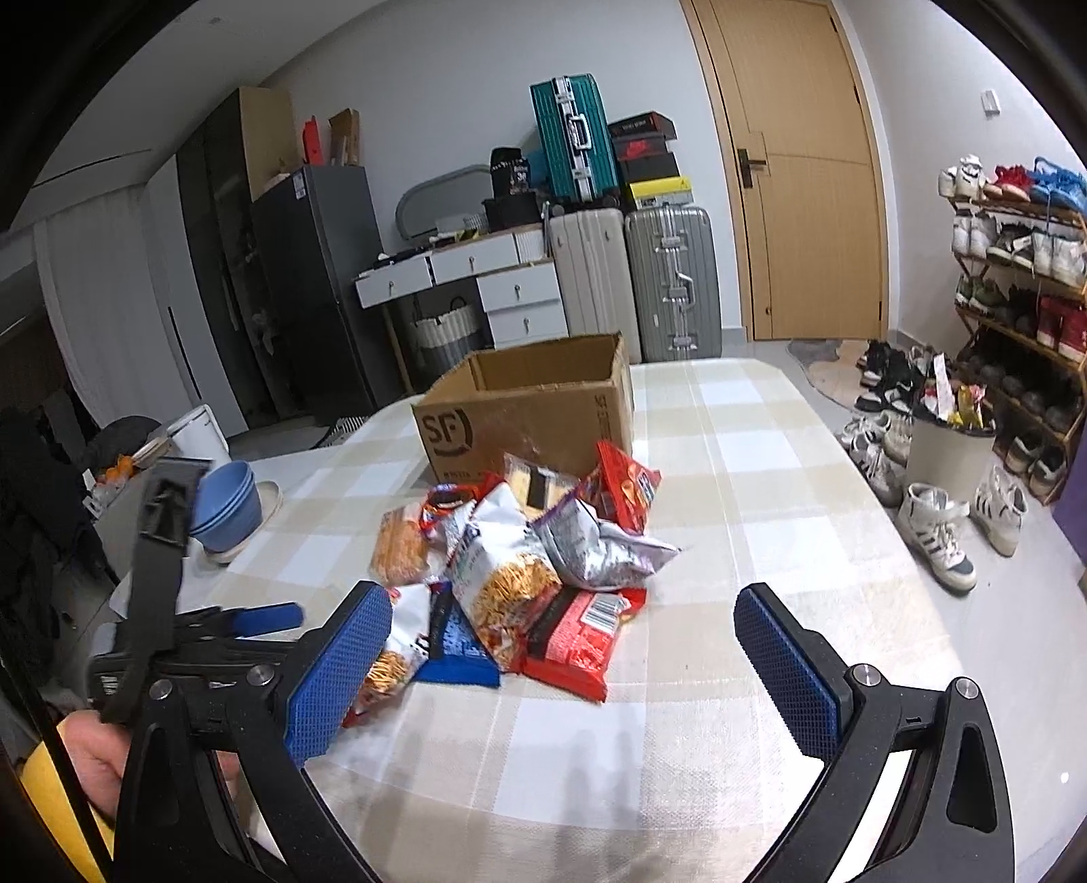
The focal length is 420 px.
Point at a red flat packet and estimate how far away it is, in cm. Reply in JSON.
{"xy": [578, 638], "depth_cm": 23.2}
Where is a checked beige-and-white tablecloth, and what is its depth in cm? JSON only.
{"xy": [748, 435], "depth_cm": 42.5}
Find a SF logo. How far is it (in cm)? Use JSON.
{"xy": [445, 430], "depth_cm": 39.4}
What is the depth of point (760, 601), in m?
0.093
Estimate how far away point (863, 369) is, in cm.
156.9
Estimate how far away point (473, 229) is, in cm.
172.7
